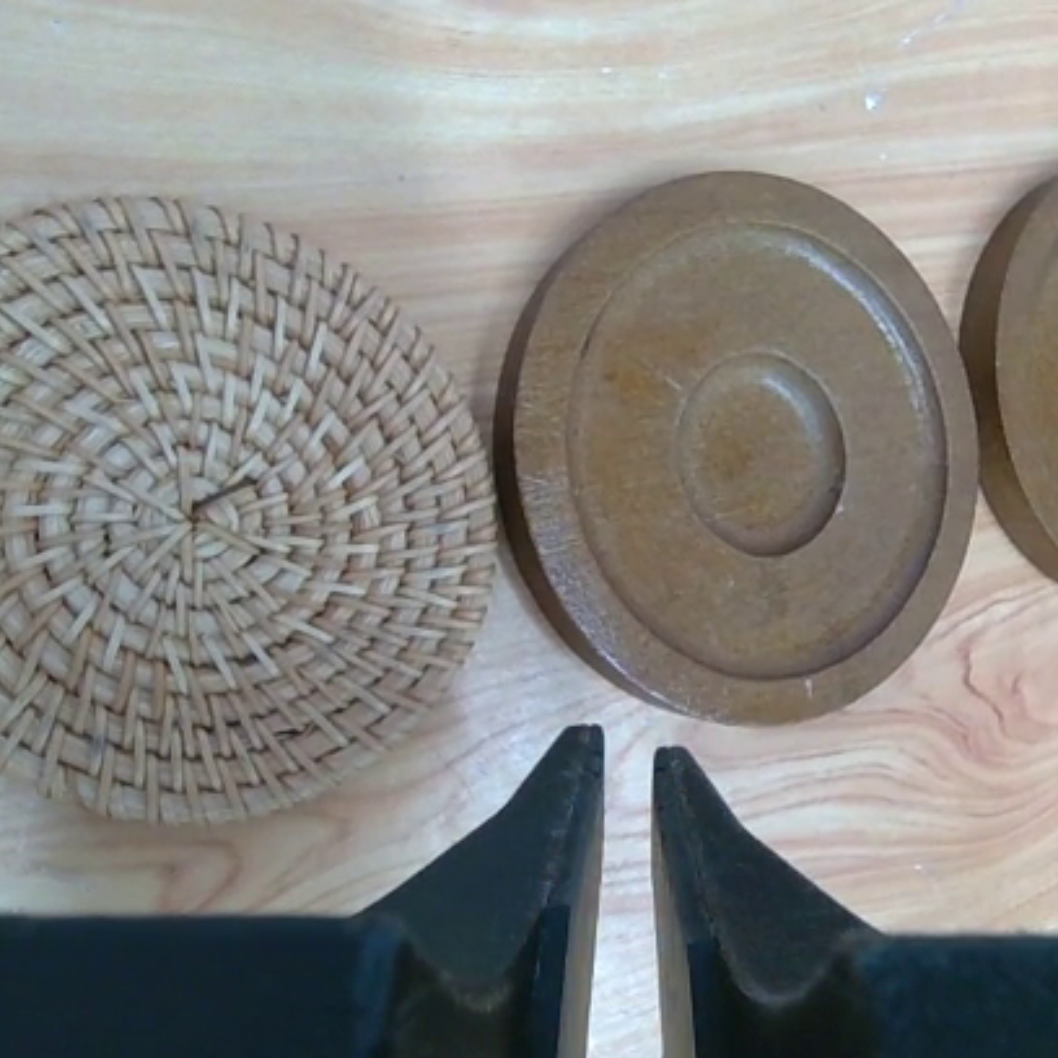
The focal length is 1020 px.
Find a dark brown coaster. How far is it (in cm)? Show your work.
Location: (735, 416)
Opposite edges: (737, 175), (737, 719)
Size in pixels = 719 - 175 = 544 px
Real size ≈ 10.6 cm
Depth = focal length × real size / size in pixels = 1020 × 10.6 / 544 = 19.9 cm
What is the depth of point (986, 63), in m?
0.237
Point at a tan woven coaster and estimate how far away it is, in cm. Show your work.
Location: (154, 517)
Opposite edges: (11, 772), (304, 244)
Size in pixels = √((304 - 11)² + (772 - 244)²) = 604 px
Real size ≈ 9.5 cm
Depth = focal length × real size / size in pixels = 1020 × 9.5 / 604 = 16.0 cm
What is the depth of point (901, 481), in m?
0.219
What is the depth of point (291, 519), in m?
0.166
